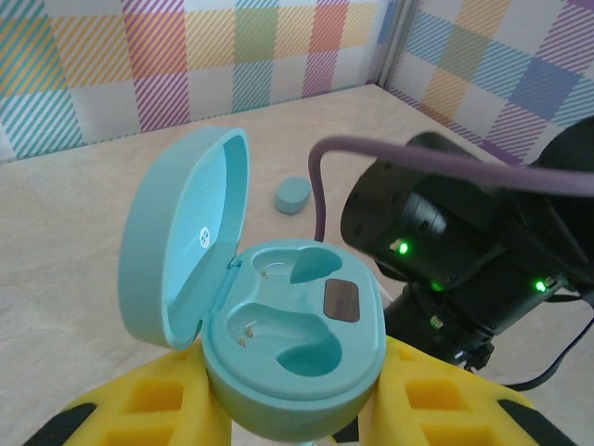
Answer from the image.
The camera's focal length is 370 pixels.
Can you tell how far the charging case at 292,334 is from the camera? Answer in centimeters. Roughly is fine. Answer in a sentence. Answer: Measured from the camera, the charging case at 292,334 is 8 cm away.
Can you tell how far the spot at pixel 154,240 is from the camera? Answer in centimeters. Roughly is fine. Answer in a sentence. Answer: Measured from the camera, the spot at pixel 154,240 is 6 cm away.
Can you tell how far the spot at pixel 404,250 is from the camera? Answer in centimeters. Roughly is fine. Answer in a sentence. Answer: Measured from the camera, the spot at pixel 404,250 is 17 cm away.
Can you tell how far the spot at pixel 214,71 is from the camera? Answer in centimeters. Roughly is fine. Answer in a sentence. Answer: Measured from the camera, the spot at pixel 214,71 is 62 cm away.
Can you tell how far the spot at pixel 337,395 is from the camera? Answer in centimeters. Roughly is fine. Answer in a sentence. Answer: Measured from the camera, the spot at pixel 337,395 is 6 cm away.
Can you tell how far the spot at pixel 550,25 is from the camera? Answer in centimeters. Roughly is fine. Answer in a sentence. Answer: Measured from the camera, the spot at pixel 550,25 is 63 cm away.
